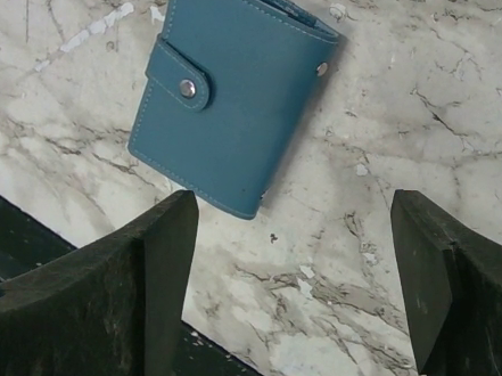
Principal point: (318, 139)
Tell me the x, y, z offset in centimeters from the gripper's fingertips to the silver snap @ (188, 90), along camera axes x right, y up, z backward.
[-5.4, 4.1, -8.2]
